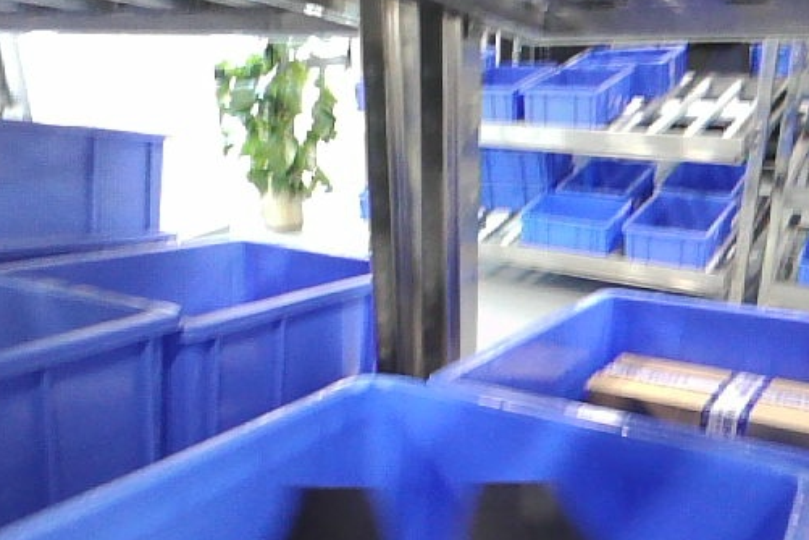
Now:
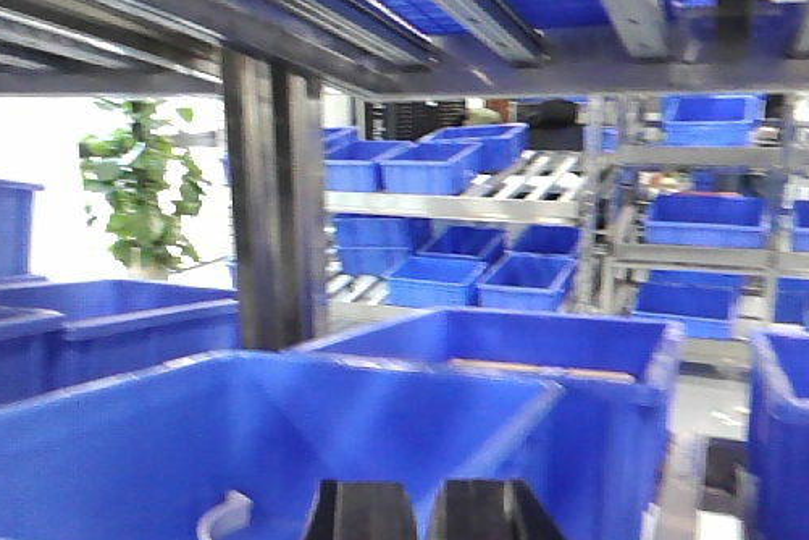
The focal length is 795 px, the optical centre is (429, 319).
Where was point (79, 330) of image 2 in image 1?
[200, 329]
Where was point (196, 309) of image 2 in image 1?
[326, 294]
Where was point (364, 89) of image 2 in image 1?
[530, 30]
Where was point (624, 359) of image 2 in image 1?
out of view
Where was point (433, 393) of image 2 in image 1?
[626, 461]
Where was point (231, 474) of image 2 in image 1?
hidden
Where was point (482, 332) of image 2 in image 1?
[658, 327]
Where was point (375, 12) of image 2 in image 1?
out of view
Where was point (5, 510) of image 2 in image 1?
out of view
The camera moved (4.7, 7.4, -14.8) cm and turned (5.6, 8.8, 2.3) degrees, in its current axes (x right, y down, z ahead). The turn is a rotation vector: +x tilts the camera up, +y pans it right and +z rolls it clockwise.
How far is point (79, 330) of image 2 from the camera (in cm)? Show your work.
Same point in image 1: (200, 329)
Lens distortion: small
With the camera's turn undone = (200, 329) rotated by (-5.6, -8.8, -2.3) degrees = (61, 423)
Disparity in y = 423 − 330 = 93 px
Pixels from centre = 423 − 319 = 104 px
Depth = (focal length × move down − pixels from centre × move ahead) ÷ disparity = (795 × 7.4 − 104 × (-14.8)) ÷ 93 = (5883 − (-1539.2)) ÷ 93 = 7422.2 ÷ 93 = 79.8 cm
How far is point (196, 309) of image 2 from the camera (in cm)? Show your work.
Same point in image 1: (326, 294)
Lens distortion: small
With the camera's turn undone = (326, 294) rotated by (-5.6, -8.8, -2.3) degrees = (199, 379)
Disparity in y = 379 − 309 = 70 px
Pixels from centre = 379 − 319 = 60 px
Depth = (focal length × move down − pixels from centre × move ahead) ÷ disparity = (795 × 7.4 − 60 × (-14.8)) ÷ 70 = (5883 − (-888)) ÷ 70 = 6771 ÷ 70 = 96.7 cm
